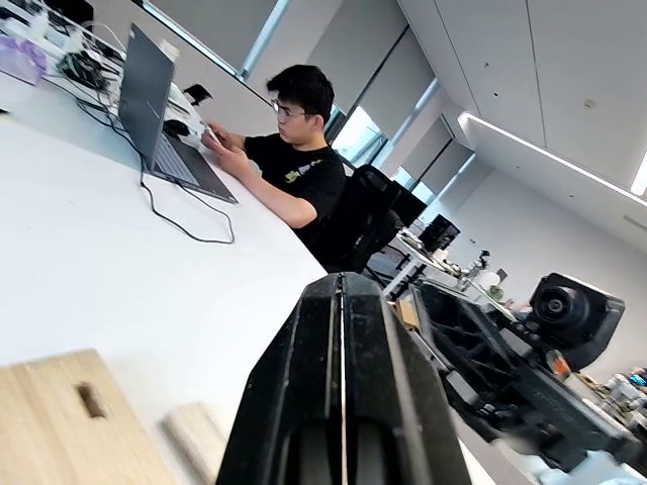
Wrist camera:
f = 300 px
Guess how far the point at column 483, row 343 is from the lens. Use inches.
approx. 7.2 inches

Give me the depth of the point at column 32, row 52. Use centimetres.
approx. 62.5 centimetres

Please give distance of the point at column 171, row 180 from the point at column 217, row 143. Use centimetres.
approx. 38.2 centimetres

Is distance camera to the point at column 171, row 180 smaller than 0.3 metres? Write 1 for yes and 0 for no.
0

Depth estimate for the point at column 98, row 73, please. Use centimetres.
approx. 83.5 centimetres

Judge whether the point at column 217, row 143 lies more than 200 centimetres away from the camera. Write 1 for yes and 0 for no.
0

